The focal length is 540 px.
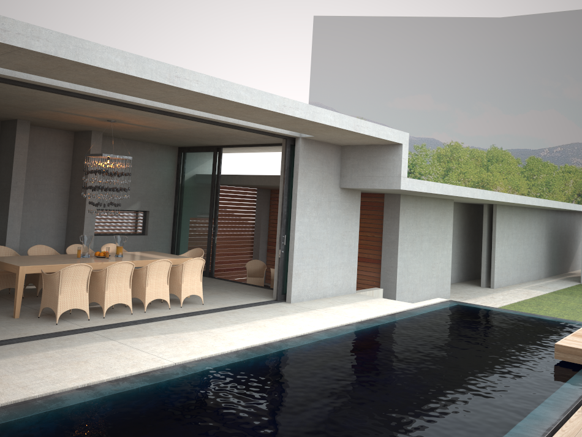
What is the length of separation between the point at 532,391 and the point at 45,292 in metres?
6.70

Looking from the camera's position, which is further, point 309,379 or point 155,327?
point 155,327

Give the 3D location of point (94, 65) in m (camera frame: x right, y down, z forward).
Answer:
(-2.09, -1.62, 5.63)

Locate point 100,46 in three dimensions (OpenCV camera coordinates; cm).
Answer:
(-204, -184, 568)

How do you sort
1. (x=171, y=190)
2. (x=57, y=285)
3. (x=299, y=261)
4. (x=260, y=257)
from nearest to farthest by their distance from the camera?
(x=57, y=285), (x=299, y=261), (x=171, y=190), (x=260, y=257)

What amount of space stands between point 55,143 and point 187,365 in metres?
7.43

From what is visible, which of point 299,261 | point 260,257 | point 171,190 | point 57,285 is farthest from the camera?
point 260,257

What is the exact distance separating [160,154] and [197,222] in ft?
6.67

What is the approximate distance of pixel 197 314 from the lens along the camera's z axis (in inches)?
362

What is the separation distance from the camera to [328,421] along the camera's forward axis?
5.09m

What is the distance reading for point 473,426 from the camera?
5.16 metres

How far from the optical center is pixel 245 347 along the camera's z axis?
7.43 m

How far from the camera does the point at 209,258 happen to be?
44.3 feet

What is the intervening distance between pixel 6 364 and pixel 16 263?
2643mm

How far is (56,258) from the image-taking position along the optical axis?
932cm

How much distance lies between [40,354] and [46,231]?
5.91m

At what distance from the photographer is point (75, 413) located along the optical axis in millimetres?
4962

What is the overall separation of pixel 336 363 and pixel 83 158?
25.4ft

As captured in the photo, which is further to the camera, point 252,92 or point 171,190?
point 171,190

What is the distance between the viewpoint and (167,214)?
14248 millimetres

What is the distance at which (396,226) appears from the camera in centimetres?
1396

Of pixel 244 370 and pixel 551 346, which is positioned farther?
pixel 551 346

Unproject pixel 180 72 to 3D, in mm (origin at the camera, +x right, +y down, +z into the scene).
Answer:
(-1352, -1778, 6494)
